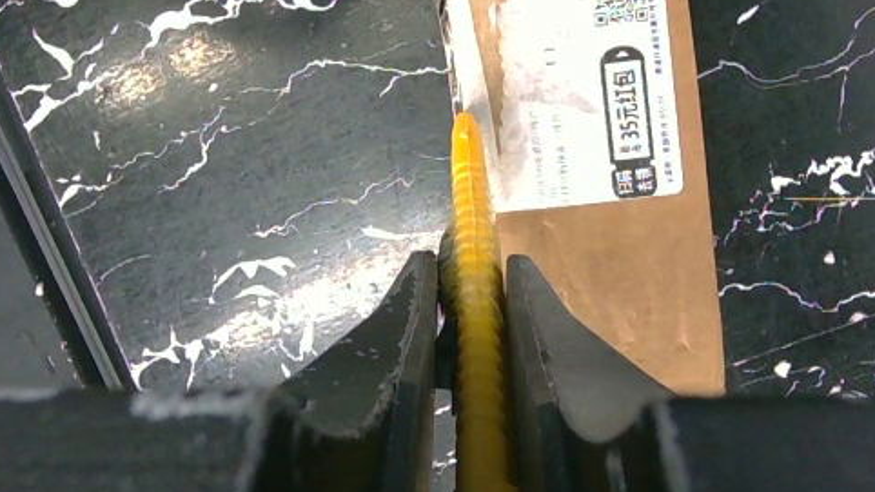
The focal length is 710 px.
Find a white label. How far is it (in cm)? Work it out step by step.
Position in the image: (589, 135)
Opposite edges: (505, 82), (671, 66)
Span in pixels = sqrt((671 - 505)^2 + (82 - 66)^2) = 167 px
True span: about 4.9 cm
Distance = focal length * true span / span in pixels = 710 * 4.9 / 167 = 20.8 cm
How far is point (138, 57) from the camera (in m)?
0.289
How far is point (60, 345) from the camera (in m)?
0.301
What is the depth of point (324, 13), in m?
0.284
